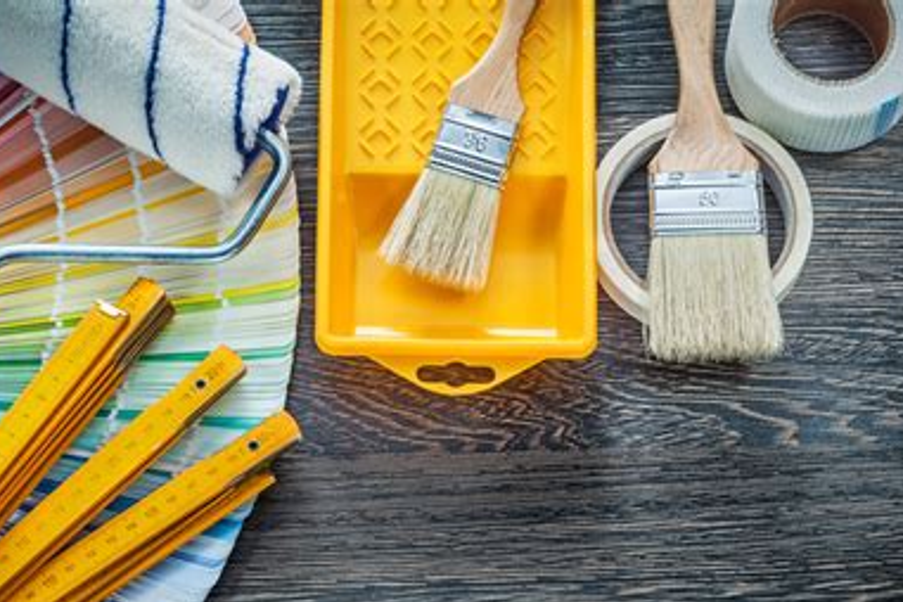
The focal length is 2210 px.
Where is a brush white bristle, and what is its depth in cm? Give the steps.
Location: (712, 299)
Edge pixels: (652, 245), (778, 354)
Span in pixels = √((778 - 652)² + (354 - 245)²) = 167 px
True span ≈ 7.2 cm
Depth = focal length × true span / span in pixels = 2210 × 7.2 / 167 = 95.3 cm
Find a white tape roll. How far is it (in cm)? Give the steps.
Location: (641, 155)
Edge pixels: (598, 219), (809, 195)
Span in pixels = √((809 - 598)² + (219 - 195)²) = 212 px
True span ≈ 9.5 cm
Depth = focal length × true span / span in pixels = 2210 × 9.5 / 212 = 99.0 cm
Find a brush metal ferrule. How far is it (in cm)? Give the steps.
Location: (707, 202)
Edge pixels: (650, 205), (764, 202)
Span in pixels = √((764 - 650)² + (205 - 202)²) = 114 px
True span ≈ 5.0 cm
Depth = focal length × true span / span in pixels = 2210 × 5.0 / 114 = 96.9 cm
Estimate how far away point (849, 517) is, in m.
0.978
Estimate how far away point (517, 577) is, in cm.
97.2
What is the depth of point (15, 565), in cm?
94.3
